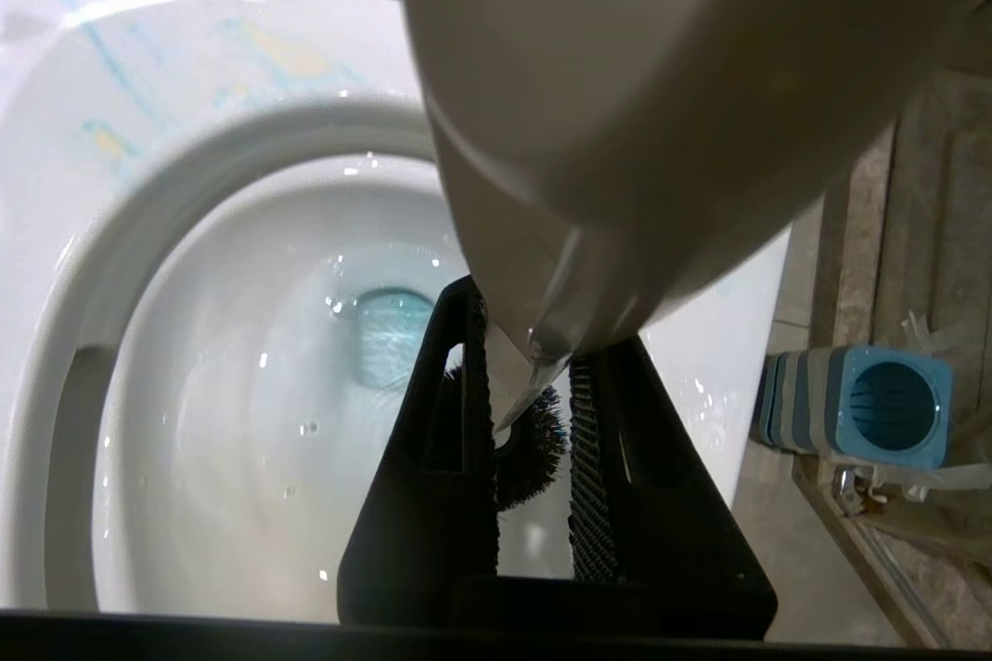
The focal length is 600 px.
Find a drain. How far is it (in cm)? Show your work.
Position in the image: (391, 330)
Opposite edges: (367, 385), (399, 287)
Size in pixels = sqrt((399 - 367)**2 + (385 - 287)**2) = 103 px
Physical size ~ 7.9 cm
Distance = focal length * physical size / size in pixels = 600 * 7.9 / 103 = 46.0 cm
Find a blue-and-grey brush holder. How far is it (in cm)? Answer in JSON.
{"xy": [878, 406], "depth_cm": 54.7}
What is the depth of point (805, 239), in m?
0.730
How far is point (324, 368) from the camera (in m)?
0.443
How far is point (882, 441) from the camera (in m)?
0.539
